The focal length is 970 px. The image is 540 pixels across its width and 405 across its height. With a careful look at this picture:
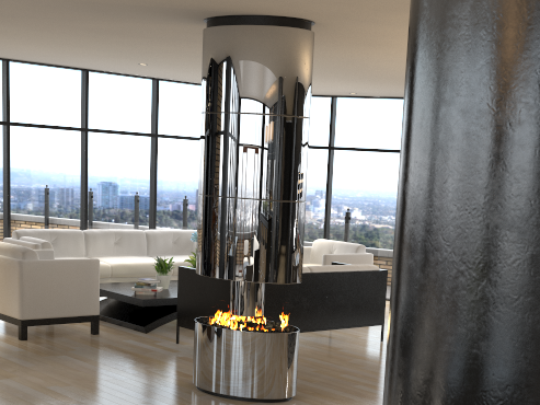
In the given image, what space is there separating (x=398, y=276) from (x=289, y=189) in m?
4.79

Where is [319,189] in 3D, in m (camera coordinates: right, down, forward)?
(0.70, -0.17, 13.85)

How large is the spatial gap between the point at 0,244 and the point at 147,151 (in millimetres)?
3522

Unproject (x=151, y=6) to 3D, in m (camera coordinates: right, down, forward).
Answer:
(-0.79, -1.30, 6.91)

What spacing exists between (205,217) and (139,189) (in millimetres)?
5600

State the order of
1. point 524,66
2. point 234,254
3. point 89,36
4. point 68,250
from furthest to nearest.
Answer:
1. point 68,250
2. point 89,36
3. point 234,254
4. point 524,66

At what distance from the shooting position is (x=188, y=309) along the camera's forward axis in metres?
9.13

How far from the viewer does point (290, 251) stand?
7.03 metres

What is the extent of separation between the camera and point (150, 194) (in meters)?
12.8

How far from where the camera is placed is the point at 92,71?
12217 mm

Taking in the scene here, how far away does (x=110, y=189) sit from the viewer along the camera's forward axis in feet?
40.9

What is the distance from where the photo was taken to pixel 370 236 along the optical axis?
13.5m

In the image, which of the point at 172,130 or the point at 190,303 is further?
the point at 172,130

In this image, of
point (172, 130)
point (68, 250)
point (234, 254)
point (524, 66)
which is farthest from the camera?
point (172, 130)

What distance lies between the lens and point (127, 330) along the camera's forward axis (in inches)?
391

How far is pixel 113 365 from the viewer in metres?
8.18

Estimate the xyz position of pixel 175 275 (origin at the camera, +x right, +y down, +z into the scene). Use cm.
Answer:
(-116, 90, 1202)

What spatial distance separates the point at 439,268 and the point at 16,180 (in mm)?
10144

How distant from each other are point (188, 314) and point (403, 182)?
23.2 feet

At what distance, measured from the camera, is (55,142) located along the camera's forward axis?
471 inches

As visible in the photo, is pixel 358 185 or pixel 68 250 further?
pixel 358 185

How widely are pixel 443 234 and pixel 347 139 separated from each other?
38.0ft
